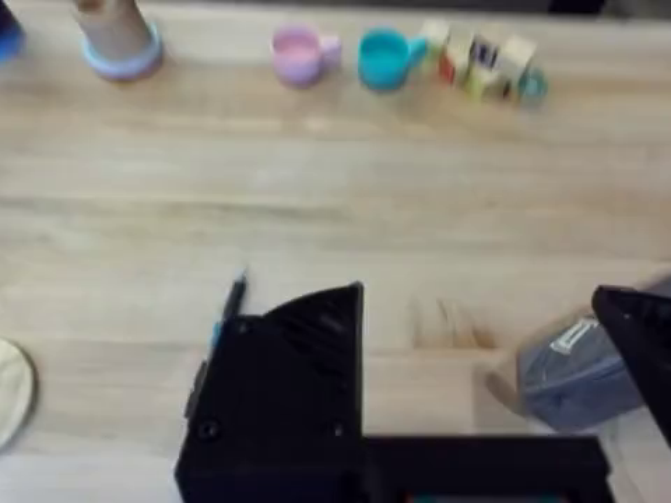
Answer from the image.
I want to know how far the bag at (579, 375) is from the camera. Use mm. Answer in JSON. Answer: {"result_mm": 353}
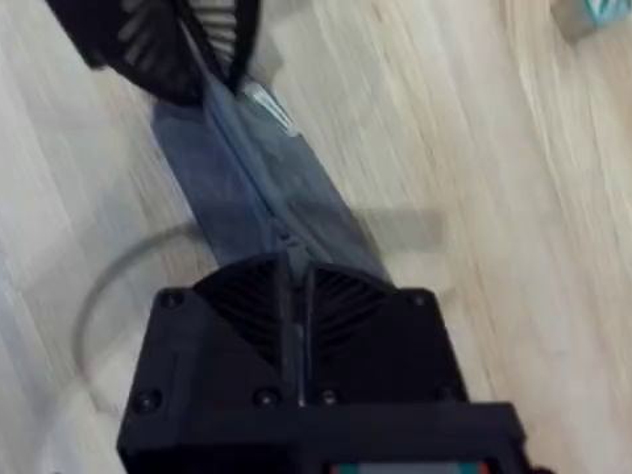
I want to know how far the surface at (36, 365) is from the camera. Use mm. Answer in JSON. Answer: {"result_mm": 309}
